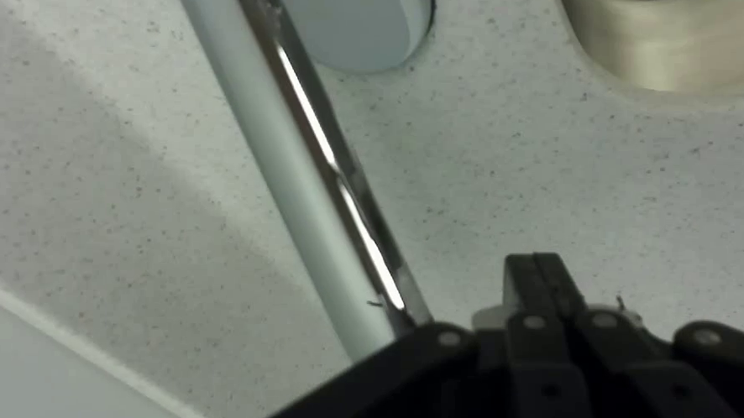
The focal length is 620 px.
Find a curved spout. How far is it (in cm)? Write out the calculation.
Pixel: (269, 83)
Edge pixels: (246, 139), (328, 100)
Size in pixels = √((328 - 246)² + (139 - 100)²) = 91 px
Actual size ≈ 2.1 cm
Depth = focal length · actual size / size in pixels = 620 · 2.1 / 91 = 14.3 cm
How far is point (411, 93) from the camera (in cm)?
24.9
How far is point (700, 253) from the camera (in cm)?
28.5
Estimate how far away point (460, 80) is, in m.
0.239
